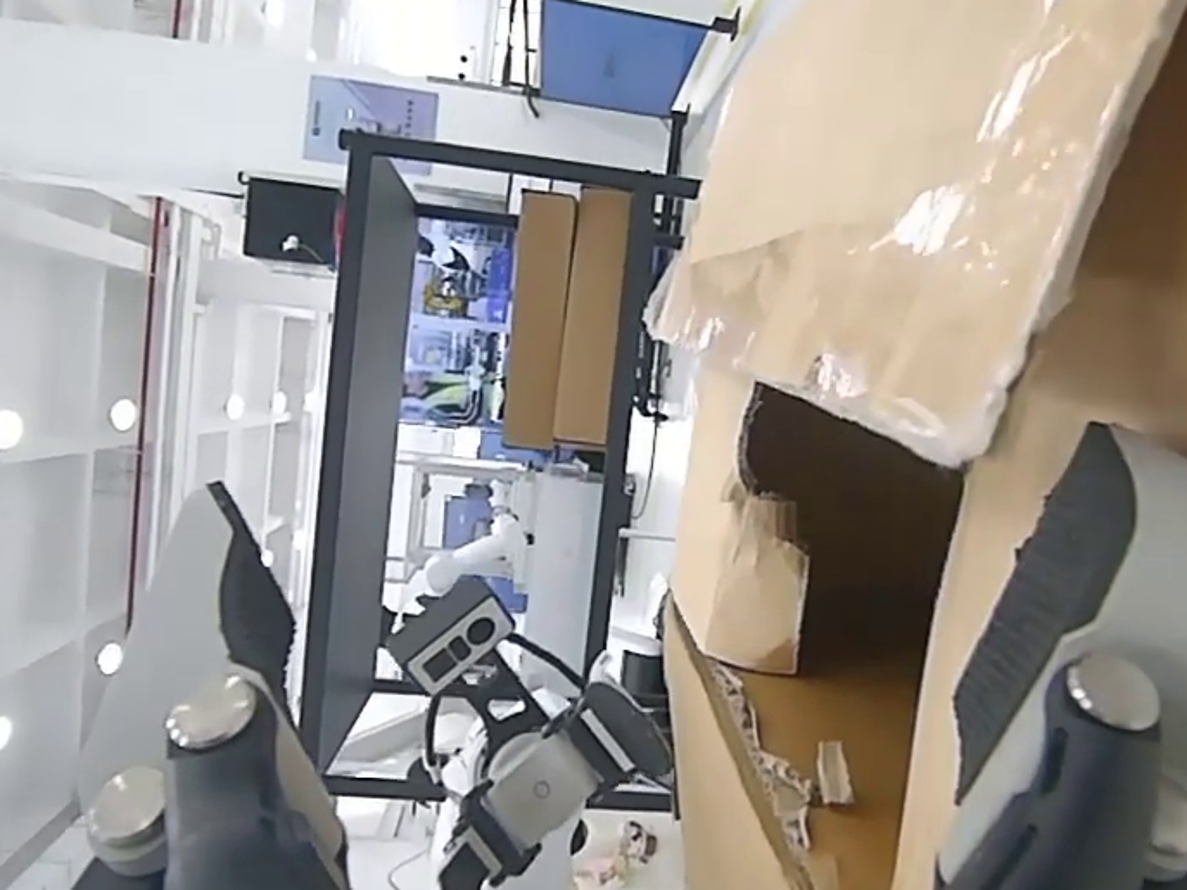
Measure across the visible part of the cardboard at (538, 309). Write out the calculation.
Actual span ~ 30.1 cm
Opposite edges: (524, 448), (550, 192)
Apparent span = sqrt((550 - 524)**2 + (448 - 192)**2) = 257 px
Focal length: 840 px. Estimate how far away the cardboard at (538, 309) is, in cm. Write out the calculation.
Distance from the camera = focal length * actual span / apparent span = 840 * 30.1 / 257 = 98.4 cm
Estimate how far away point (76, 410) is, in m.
5.17
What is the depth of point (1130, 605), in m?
0.08
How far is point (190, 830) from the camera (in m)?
0.07
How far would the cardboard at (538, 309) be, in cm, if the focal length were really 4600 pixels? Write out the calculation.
Distance from the camera = focal length * actual span / apparent span = 4600 * 30.1 / 257 = 538.8 cm
